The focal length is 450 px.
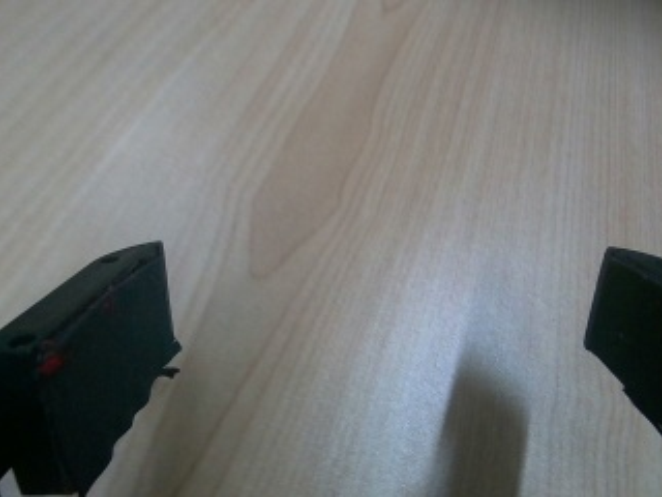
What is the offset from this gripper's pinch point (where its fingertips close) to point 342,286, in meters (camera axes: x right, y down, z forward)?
(-0.009, 0.003, 0.004)

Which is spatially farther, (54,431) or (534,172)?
(534,172)

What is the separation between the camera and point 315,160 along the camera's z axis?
0.136 meters

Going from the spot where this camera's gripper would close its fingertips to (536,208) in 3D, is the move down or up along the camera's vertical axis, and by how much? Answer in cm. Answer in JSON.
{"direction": "up", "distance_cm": 1.9}

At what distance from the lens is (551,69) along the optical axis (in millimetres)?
175

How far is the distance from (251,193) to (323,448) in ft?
0.227

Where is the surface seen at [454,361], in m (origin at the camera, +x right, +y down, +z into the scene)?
(0.030, 0.028, 0.110)

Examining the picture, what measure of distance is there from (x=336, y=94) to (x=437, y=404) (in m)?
0.103

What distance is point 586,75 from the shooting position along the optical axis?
0.176 metres

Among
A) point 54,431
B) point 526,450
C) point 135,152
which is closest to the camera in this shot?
point 54,431

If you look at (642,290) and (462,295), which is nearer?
(642,290)

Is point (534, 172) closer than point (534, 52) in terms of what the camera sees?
Yes

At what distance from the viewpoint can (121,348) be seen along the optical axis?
0.070 m

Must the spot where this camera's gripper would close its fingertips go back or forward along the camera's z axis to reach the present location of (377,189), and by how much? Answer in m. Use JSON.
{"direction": "forward", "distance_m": 0.021}

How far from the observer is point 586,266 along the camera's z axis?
0.426 ft

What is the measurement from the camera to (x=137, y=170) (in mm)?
125

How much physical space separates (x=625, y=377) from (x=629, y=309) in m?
0.013

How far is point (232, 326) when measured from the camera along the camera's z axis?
10.7cm

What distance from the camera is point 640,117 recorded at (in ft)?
0.552

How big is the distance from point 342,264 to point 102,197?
0.066 meters

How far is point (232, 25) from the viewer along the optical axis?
6.37 inches

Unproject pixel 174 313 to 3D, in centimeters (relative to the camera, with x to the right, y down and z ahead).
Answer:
(-3.7, 1.6, 10.7)

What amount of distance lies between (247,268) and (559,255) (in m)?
0.090

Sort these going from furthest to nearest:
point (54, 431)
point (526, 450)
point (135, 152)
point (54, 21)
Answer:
point (54, 21)
point (135, 152)
point (526, 450)
point (54, 431)

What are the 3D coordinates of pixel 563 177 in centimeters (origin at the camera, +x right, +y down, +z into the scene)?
(7.7, -2.4, 14.6)

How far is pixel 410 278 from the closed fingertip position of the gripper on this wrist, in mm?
12

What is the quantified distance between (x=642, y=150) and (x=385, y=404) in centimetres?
13.5
